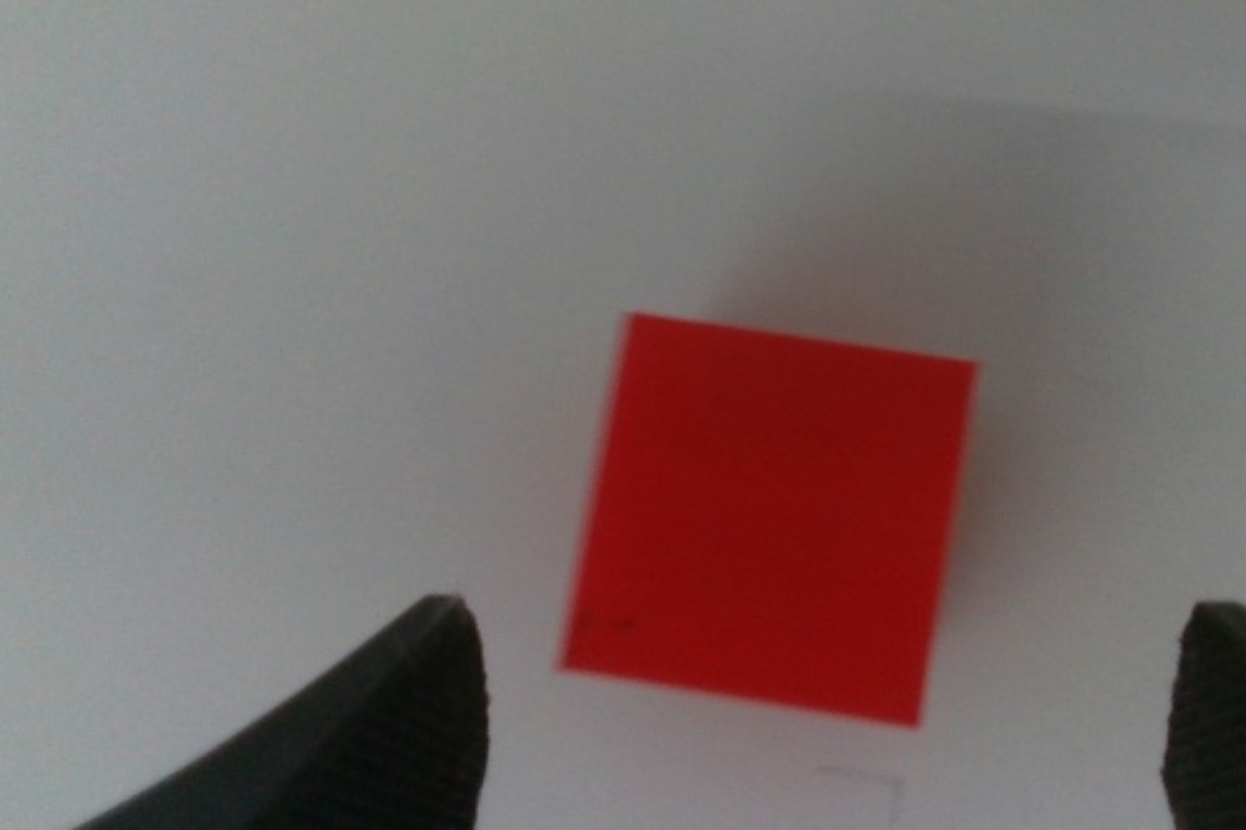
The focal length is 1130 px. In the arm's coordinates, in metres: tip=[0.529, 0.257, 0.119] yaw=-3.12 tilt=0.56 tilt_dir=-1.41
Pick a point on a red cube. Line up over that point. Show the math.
Red cube: at (768, 531)
Spot straight below the gripper: (832, 671)
Error right in the picture ≈ -0.009 m
Error up in the picture ≈ 0.019 m
Picture right, in the arm's axes = (cos(yaw), sin(yaw)) = (cos(-3.12), sin(-3.12)) = (-1.000, -0.022)
Picture up, in the arm's axes = (-sin(yaw), cos(yaw)) = (0.022, -1.000)
Move = error right × picture right + error up × picture up = -0.009 × (-1.000, -0.022) + 0.019 × (0.022, -1.000) = (0.009, -0.019) m
Goal = tip + move = (0.529, 0.257) + (0.009, -0.019) = (0.538, 0.238) m
Length of the move = √(0.009² + (-0.019)²) = 0.021 m
Lined up before the move (within 0.02 m)? 0.021 ≥ 0.02, so no
